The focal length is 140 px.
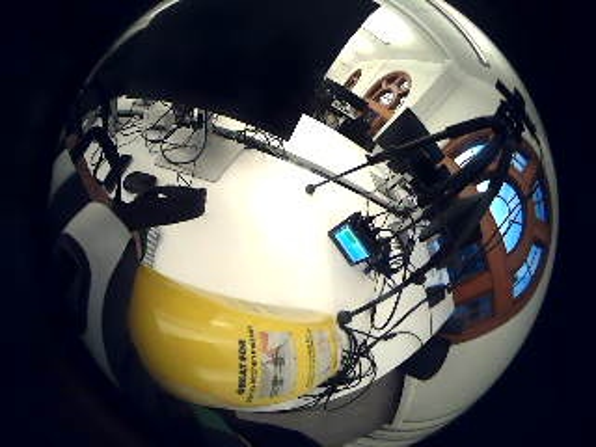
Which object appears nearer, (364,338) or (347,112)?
(364,338)

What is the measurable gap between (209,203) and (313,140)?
2.153ft

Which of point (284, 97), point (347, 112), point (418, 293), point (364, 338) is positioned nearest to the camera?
point (284, 97)

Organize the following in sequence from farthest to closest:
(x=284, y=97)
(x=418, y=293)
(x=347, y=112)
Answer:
(x=347, y=112) > (x=418, y=293) > (x=284, y=97)

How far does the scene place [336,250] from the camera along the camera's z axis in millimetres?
419

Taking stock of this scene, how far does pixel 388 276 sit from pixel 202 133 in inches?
31.31

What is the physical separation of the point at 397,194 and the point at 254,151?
0.969 metres

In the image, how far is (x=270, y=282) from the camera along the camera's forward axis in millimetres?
290

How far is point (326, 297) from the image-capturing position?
1.064ft

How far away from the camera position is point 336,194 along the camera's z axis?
1.872 feet

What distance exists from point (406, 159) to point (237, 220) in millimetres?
1027

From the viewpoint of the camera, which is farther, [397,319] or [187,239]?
[397,319]

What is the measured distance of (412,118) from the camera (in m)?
0.609

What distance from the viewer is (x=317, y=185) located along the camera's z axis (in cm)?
46.7

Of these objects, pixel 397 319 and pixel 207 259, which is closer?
pixel 207 259

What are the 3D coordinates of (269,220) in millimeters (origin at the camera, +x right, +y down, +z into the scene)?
(-89, 14, 371)

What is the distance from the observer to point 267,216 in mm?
375

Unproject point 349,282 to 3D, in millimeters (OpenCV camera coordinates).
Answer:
(137, 196, 376)

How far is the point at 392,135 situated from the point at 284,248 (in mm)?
951

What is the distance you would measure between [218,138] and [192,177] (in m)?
0.200

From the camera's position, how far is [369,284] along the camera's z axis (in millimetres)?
400

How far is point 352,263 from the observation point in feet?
1.300

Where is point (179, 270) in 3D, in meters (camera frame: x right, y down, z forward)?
(-0.246, 0.112, 0.210)
